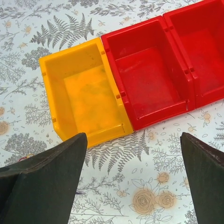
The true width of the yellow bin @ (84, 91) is 11.9 centimeters.
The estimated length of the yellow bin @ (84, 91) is 18.3 centimeters.
